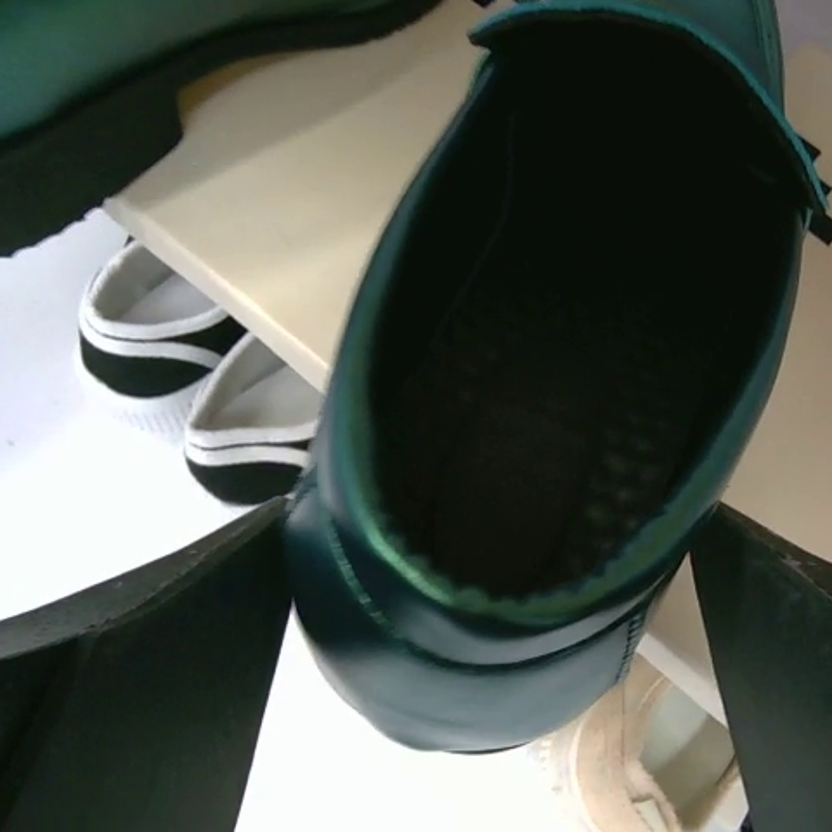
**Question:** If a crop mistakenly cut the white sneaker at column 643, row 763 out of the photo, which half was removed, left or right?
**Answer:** Right

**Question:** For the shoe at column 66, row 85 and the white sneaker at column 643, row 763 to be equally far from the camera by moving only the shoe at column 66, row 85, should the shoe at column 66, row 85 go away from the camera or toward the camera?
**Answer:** Away from the camera

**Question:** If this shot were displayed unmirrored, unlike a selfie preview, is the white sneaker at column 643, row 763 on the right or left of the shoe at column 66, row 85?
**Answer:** Right

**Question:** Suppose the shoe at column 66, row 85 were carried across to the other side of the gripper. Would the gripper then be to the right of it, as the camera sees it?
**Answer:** No

